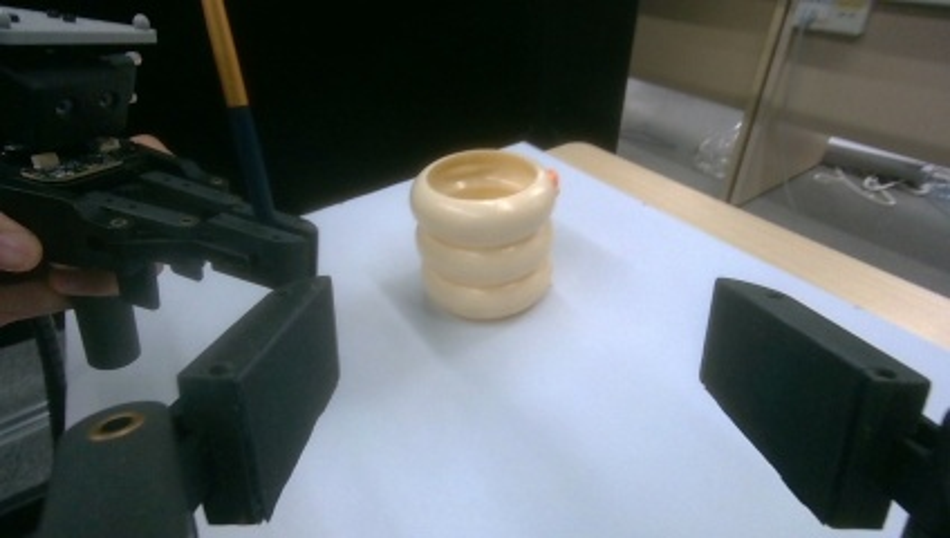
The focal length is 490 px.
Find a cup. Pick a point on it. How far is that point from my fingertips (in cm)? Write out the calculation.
Where the fingertips would meet: at (512, 297), depth ~ 11.2 cm
Cup: at (482, 283), depth ~ 33.7 cm
Forward = object depth - fingertip depth = 33.7 - 11.2 = 22.5 cm
Right of the fingertips ~ -0.3 cm
Down from the fingertips ~ 0.4 cm
Straight-line distance = sqrt(forward**2 + right**2 + down**2) = sqrt(22.5**2 + (-0.3)**2 + 0.4**2) = 22.5 cm
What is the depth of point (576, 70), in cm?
127.7
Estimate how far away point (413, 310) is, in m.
0.38
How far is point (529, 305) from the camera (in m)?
0.36
